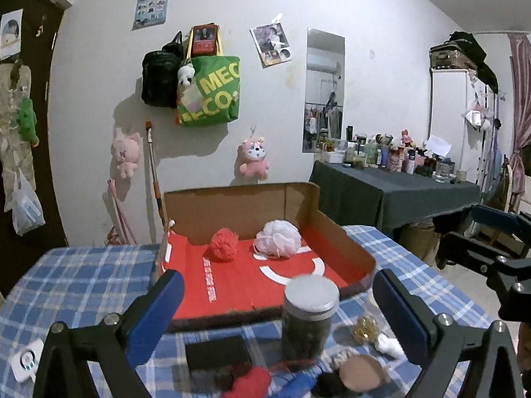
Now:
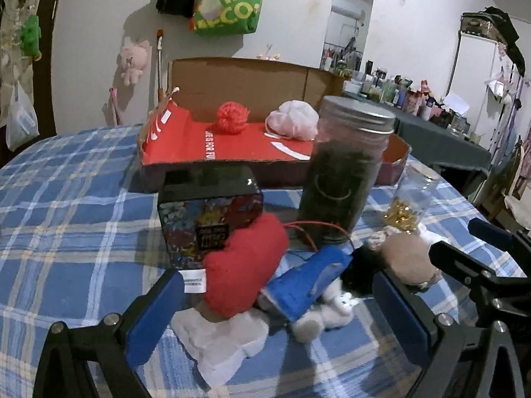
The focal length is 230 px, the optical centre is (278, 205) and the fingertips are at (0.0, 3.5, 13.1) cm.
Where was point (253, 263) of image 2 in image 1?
out of view
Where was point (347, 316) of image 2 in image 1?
out of view
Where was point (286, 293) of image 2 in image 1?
out of view
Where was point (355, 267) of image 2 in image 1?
[319, 385]
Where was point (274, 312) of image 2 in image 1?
out of view
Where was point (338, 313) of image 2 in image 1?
out of view
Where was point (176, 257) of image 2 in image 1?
[203, 389]
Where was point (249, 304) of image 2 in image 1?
out of view
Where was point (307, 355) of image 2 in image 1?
out of view
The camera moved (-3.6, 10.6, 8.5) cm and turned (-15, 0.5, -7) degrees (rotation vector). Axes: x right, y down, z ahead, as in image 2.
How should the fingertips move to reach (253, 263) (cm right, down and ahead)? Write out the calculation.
In image 1: out of view, so can't triangulate
Depth by eye ≈ 13.0 cm
Right of the camera = (x - centre x) · depth / focal length = (253 - 278) · 13.0 / 230 = -1.4 cm
Down from the camera = (y - centre y) · depth / focal length = (263 - 205) · 13.0 / 230 = 3.3 cm
Offset = (right, down, depth) - fingertips = (-1.4, 3.3, 13.0) - (0.0, 3.5, 13.1) = (-1.4, -0.2, -0.1) cm
Would the fingertips close on that exact spot? yes
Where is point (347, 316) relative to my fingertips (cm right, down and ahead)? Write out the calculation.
In image 1: out of view, so can't triangulate
Depth by eye ≈ 13.7 cm
Right of the camera ≈ 4.7 cm
Down from the camera ≈ 7.5 cm
Offset = (right, down, depth) - fingertips = (4.7, 7.5, 13.7) - (0.0, 3.5, 13.1) = (4.7, 4.0, 0.6) cm
Would the fingertips close on that exact spot? no
